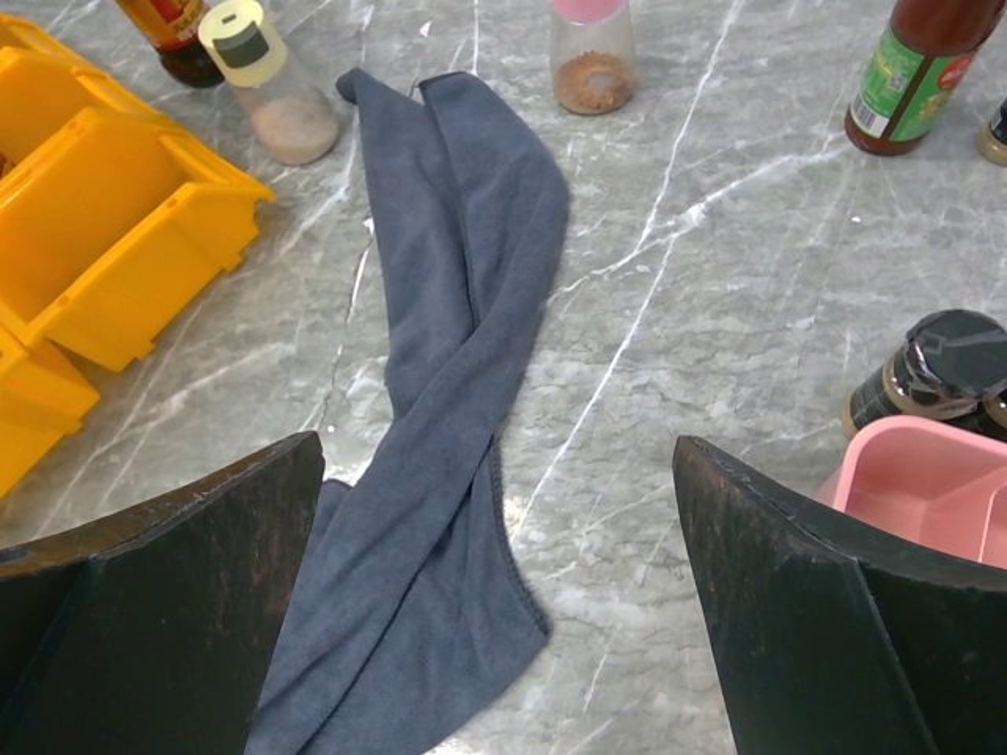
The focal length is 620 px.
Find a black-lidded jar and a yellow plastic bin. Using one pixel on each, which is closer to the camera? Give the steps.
Black-lidded jar: pixel (949, 365), depth: about 25.4 cm
Yellow plastic bin: pixel (123, 216), depth: about 48.3 cm
Compare the depths: 25.4 < 48.3
Answer: black-lidded jar
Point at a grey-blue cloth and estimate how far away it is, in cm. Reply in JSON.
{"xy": [414, 622], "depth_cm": 34.1}
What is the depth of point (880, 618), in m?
0.063
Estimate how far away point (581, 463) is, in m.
0.370
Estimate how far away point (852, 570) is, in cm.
7.0
